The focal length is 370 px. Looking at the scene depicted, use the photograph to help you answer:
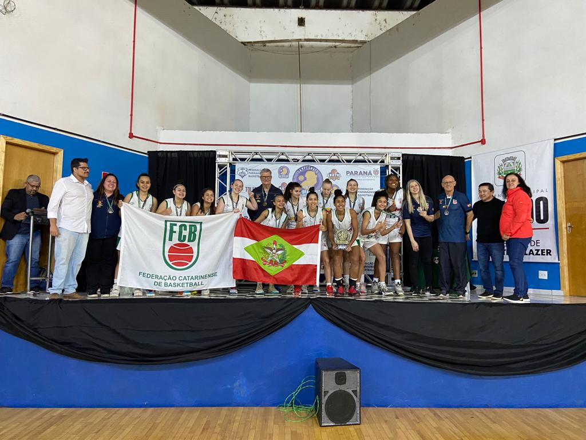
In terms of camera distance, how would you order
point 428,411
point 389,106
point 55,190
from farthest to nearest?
point 389,106, point 55,190, point 428,411

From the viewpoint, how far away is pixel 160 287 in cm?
402

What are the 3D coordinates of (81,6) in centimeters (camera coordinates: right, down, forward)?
(-324, -327, 565)

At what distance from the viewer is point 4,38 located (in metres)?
4.73

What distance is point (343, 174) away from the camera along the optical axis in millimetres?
6754

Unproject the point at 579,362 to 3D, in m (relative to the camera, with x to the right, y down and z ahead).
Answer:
(2.63, 1.31, 3.39)

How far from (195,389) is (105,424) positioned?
74 centimetres

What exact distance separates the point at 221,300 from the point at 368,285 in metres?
2.96

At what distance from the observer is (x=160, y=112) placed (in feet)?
23.4

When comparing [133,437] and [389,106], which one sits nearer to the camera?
[133,437]

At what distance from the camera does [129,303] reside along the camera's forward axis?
3461 mm

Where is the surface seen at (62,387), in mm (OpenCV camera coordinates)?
(-2058, 1487, 3289)

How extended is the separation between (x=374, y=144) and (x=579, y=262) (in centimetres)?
381

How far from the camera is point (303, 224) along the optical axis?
4.47 meters

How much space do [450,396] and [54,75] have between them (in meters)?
6.41

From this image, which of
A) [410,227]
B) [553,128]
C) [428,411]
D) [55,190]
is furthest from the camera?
[553,128]

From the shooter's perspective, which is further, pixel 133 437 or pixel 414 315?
pixel 414 315

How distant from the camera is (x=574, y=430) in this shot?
2.86 m

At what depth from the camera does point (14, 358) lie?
3.29m

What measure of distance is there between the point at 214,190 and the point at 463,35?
217 inches

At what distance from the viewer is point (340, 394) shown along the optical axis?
2.91 meters

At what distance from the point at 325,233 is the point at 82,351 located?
282cm
